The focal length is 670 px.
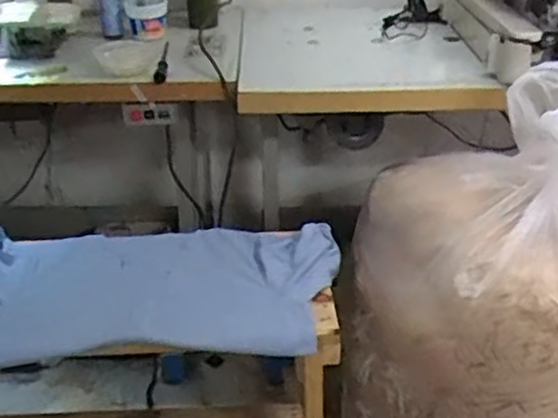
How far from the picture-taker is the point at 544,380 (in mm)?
940

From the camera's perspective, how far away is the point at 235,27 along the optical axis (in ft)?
5.216

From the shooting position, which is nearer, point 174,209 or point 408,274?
point 408,274

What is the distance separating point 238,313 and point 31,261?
1.297 ft

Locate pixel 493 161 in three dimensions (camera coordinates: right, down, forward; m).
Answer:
(0.371, -0.082, 1.160)

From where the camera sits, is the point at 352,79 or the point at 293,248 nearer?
the point at 293,248

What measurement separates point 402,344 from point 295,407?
419 millimetres

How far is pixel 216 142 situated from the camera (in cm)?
181.4

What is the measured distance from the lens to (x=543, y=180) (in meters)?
1.064

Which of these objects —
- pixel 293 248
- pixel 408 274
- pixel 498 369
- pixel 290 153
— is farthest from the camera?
pixel 290 153

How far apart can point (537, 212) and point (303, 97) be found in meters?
0.474

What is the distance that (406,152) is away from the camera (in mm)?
2237

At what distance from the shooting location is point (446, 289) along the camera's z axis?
99.2 centimetres

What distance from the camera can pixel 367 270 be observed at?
1.235 meters

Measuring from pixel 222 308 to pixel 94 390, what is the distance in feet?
2.180

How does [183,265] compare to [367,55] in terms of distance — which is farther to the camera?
[367,55]

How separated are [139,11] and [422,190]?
73.4 centimetres

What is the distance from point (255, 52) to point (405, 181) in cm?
43.5

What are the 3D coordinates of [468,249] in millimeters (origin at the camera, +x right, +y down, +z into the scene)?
(286, 61, 1011)

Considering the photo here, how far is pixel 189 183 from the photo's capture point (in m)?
1.869

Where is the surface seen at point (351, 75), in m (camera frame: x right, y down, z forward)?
(0.155, -0.284, 1.418)

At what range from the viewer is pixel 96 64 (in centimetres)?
131.4

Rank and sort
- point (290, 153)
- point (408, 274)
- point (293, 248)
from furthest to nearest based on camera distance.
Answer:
point (290, 153) → point (293, 248) → point (408, 274)
